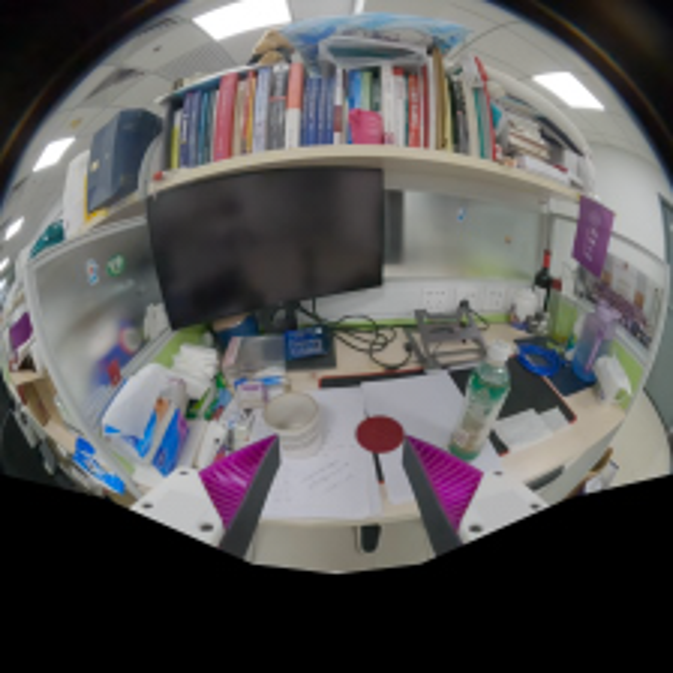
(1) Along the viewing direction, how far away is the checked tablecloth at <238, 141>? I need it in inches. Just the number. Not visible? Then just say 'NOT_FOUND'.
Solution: NOT_FOUND
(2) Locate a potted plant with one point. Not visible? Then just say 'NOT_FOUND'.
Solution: NOT_FOUND
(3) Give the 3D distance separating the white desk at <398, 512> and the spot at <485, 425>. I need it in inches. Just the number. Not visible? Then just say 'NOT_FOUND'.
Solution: 7.1
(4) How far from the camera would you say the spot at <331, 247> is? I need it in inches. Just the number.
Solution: 23.8
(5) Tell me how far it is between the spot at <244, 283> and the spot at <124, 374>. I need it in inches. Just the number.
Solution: 13.2
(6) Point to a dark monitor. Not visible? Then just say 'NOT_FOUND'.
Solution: <271, 241>
